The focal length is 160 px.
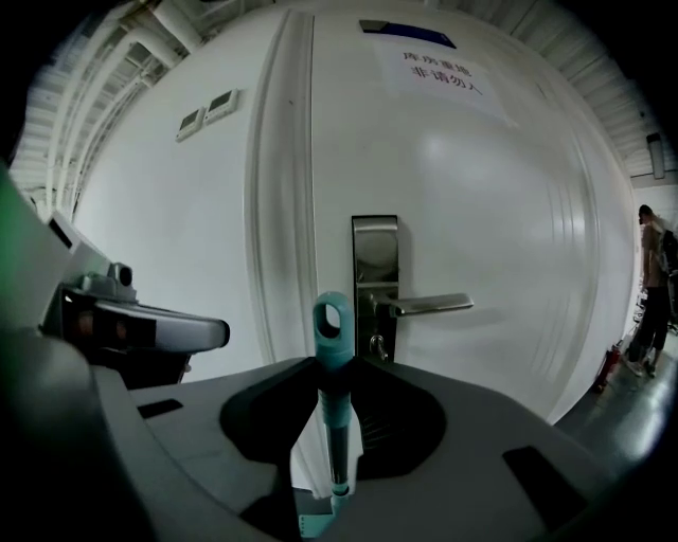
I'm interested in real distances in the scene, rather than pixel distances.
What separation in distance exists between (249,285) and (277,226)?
115mm

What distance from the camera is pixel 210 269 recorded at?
27.1 centimetres

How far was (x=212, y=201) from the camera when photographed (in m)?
0.256

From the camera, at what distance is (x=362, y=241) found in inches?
9.43

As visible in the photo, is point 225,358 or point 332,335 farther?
point 225,358

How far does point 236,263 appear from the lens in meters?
0.262

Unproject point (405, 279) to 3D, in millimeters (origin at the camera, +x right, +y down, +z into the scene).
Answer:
(106, 14, 246)

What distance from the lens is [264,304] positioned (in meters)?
0.258

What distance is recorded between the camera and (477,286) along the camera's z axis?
0.237 meters

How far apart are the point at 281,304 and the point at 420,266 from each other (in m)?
0.237

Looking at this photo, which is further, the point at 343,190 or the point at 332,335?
the point at 343,190

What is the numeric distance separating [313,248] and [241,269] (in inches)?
5.48

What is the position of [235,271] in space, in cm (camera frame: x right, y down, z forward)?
(-18.8, 0.0, 26.4)

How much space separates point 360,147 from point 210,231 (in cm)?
32.0

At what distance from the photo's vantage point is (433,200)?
0.757ft

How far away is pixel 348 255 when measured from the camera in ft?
0.816

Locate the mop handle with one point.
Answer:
(334, 418)

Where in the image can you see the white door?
(498,192)
